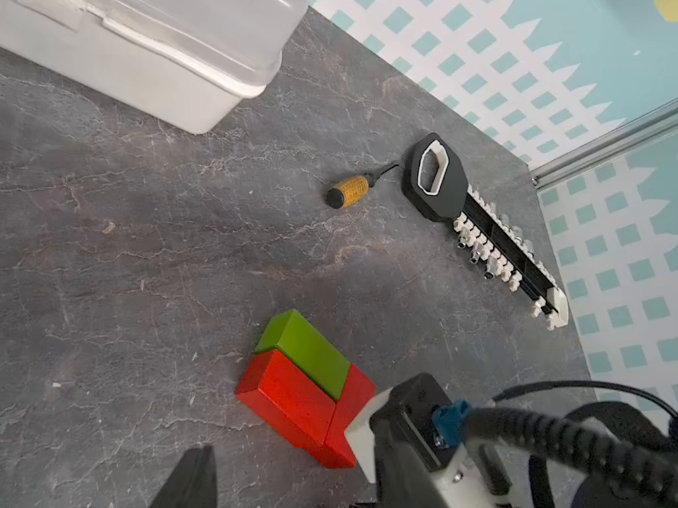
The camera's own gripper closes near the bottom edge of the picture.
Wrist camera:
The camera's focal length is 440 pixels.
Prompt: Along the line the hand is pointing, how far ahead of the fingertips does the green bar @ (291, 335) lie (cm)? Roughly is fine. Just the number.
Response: 17

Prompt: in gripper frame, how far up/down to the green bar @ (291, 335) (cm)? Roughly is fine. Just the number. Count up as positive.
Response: -11

